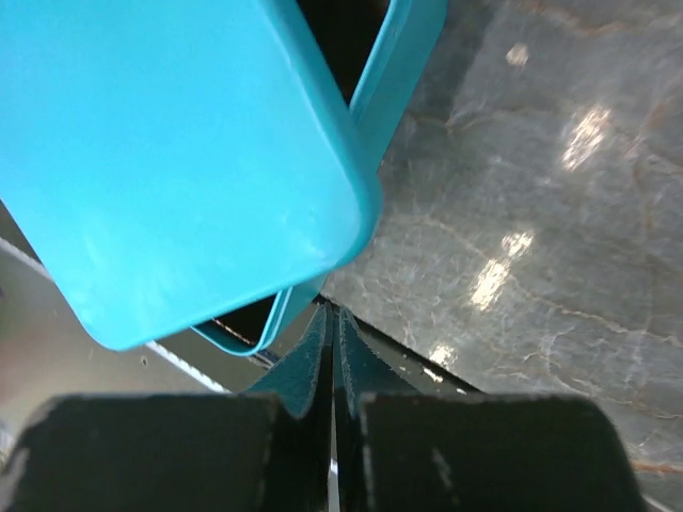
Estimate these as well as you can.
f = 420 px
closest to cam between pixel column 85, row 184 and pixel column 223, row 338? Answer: pixel column 85, row 184
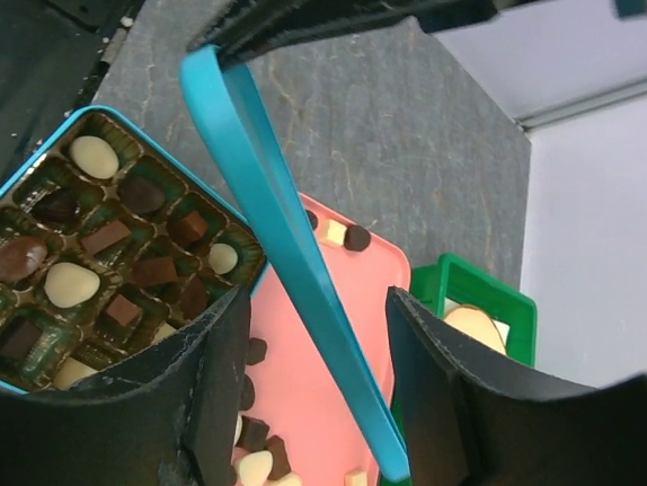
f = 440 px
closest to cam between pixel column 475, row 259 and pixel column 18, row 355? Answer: pixel column 18, row 355
